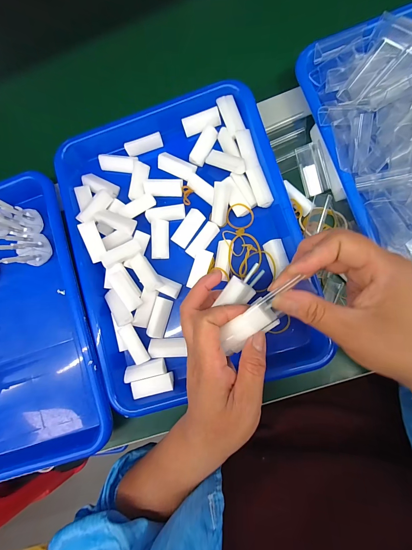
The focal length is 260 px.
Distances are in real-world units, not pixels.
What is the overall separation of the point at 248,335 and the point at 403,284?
0.107 meters

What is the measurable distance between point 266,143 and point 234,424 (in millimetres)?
278

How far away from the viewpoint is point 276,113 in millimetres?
320

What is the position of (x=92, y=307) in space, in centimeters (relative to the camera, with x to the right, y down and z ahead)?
(-13.0, 3.8, 29.8)

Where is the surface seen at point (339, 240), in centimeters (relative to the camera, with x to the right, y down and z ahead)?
(8.5, -2.2, 16.6)

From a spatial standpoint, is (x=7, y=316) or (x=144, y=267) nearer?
(x=144, y=267)

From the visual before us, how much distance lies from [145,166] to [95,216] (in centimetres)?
8.8

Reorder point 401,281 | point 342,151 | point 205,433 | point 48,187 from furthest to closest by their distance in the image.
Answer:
point 48,187 > point 342,151 > point 205,433 > point 401,281

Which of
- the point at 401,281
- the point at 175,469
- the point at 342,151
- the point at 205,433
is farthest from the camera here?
the point at 342,151

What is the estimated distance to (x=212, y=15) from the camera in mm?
860

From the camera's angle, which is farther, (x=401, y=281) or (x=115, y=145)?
(x=115, y=145)

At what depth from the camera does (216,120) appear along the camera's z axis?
0.313 metres

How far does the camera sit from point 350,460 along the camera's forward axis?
0.701 feet

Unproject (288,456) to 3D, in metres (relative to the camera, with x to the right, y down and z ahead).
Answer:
(0.071, 0.156, 0.224)

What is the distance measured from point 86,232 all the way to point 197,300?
0.158 metres

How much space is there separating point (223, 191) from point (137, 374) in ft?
0.739

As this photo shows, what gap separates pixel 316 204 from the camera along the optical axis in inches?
11.70

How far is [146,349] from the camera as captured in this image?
293 mm

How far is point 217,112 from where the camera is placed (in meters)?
0.309

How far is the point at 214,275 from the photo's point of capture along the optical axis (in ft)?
0.761

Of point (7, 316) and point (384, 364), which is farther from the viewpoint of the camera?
point (7, 316)

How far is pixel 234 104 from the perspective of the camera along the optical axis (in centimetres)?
30.1

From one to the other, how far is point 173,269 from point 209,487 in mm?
210
